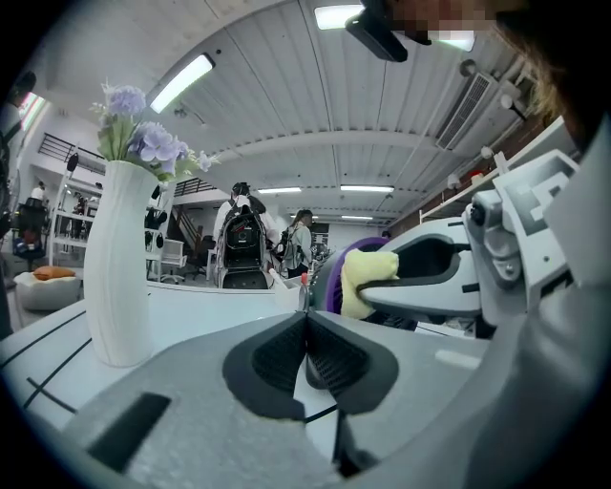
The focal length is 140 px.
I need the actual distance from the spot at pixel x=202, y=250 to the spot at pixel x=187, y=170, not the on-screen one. 4.01 m
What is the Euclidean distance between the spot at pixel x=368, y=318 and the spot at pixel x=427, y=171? 3.82 m
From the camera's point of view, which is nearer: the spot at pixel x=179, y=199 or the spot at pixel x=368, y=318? the spot at pixel x=368, y=318
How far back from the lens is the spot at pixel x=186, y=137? 1.99 m
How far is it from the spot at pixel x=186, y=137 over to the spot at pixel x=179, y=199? 4.40 m
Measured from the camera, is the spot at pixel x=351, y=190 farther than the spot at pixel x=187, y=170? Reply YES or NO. YES
